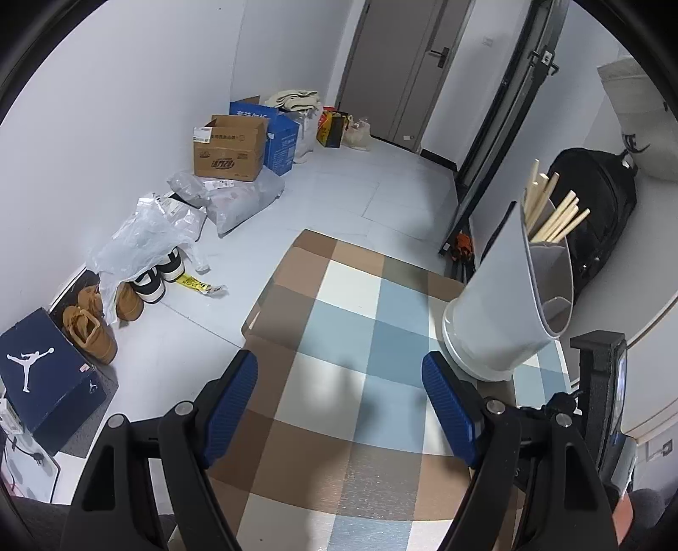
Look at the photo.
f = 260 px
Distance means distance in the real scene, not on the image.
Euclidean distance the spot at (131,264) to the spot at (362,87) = 2272 mm
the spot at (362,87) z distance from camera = 1808 mm
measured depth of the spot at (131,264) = 522 mm
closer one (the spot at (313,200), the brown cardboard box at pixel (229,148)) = the brown cardboard box at pixel (229,148)
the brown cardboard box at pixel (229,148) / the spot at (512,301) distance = 961 mm
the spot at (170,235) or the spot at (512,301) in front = the spot at (512,301)
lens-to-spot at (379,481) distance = 160 mm
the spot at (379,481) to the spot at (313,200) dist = 1133 mm
